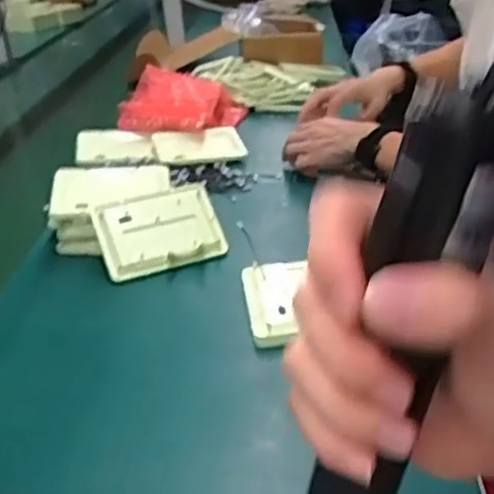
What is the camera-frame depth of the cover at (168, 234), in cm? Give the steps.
Opposite edges: (99, 248), (217, 217)
Real size parallel to the image plane ≈ 13.9 cm
Size in pixels = sqrt((217 - 99)^2 + (248 - 217)^2) = 122 px
Focal length ≈ 690 px
Distance from the camera = focal length * real size / size in pixels = 690 * 13.9 / 122 = 78.6 cm
